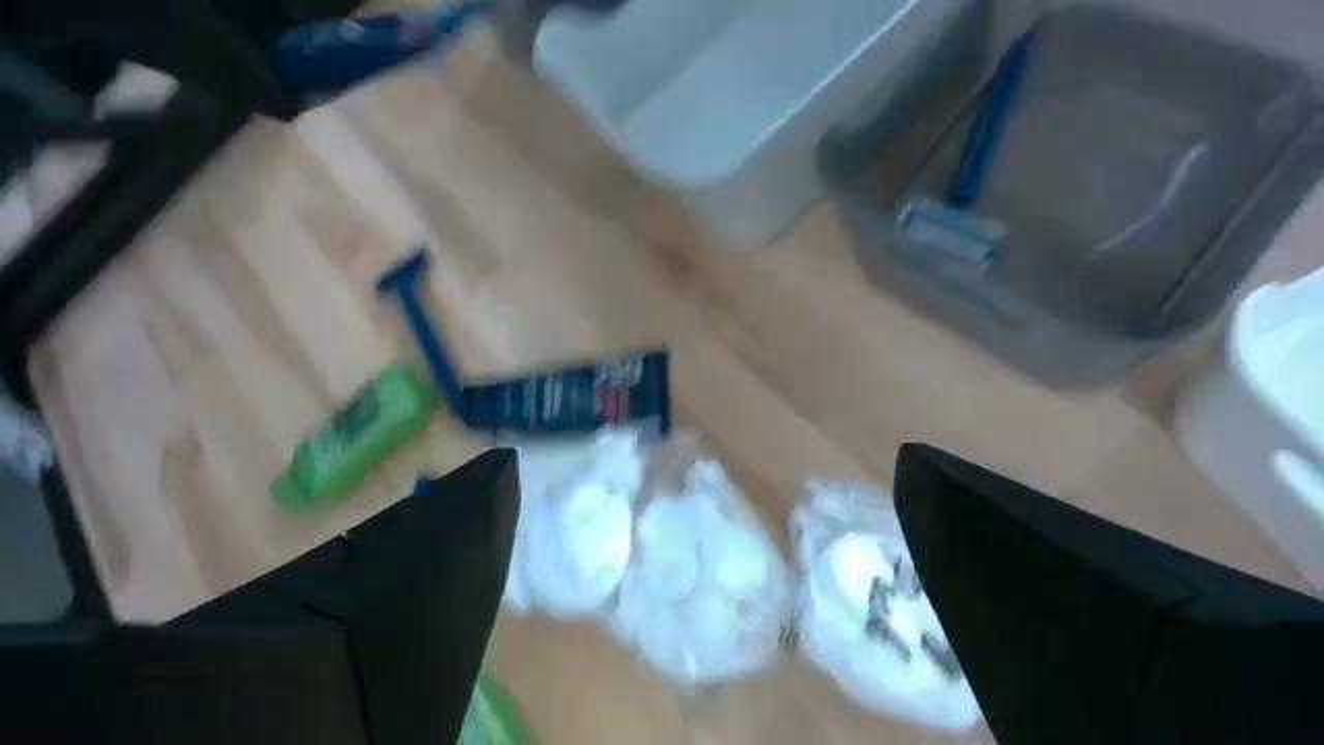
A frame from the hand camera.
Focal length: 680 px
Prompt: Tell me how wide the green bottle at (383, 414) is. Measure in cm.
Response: About 3.4 centimetres across.

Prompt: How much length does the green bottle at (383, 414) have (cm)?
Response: 10.1 centimetres or so.

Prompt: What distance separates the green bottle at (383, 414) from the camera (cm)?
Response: 35.0 centimetres, roughly.

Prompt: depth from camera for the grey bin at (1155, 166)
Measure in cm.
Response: Looks like 28.7 centimetres.

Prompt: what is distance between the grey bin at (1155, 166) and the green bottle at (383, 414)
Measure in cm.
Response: The distance is about 37.9 centimetres.

